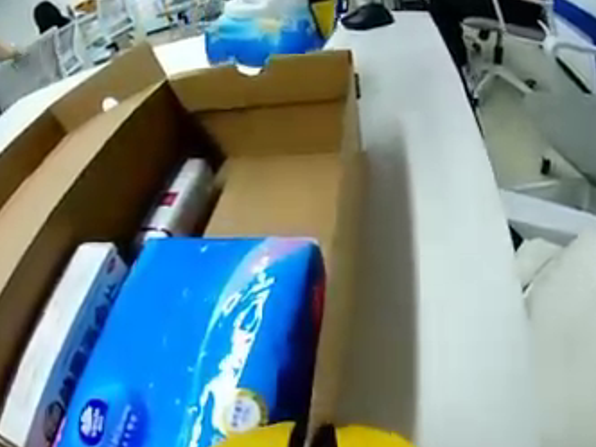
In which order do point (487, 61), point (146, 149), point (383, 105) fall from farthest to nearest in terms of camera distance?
point (487, 61) → point (383, 105) → point (146, 149)

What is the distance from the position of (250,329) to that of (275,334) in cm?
1.0

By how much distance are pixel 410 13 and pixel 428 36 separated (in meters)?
0.164

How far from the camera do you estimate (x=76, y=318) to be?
156 millimetres

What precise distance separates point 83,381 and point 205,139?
23.3cm

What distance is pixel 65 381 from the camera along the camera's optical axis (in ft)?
0.462

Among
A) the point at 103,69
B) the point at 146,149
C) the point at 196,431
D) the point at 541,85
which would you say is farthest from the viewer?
the point at 541,85

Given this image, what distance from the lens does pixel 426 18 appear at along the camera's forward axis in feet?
1.985

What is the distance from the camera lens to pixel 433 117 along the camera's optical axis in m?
0.345

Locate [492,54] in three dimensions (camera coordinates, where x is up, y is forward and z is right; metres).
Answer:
(1.174, 2.135, 1.296)

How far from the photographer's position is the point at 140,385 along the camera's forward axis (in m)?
0.133

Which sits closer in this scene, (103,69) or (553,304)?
(553,304)

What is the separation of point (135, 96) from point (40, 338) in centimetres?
22.3

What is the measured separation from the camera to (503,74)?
1986mm

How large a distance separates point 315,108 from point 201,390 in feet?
0.740

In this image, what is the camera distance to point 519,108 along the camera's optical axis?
1.814 meters

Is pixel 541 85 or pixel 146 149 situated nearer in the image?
pixel 146 149

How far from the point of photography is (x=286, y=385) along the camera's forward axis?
0.134 meters

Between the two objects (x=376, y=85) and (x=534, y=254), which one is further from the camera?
(x=376, y=85)

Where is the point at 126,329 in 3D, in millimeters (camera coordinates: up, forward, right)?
(-47, 155, -79)

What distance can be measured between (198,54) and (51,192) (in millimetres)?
503

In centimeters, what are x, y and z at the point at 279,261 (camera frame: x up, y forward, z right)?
(-1.7, 16.9, -0.8)

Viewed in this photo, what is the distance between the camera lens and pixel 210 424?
11.8 centimetres
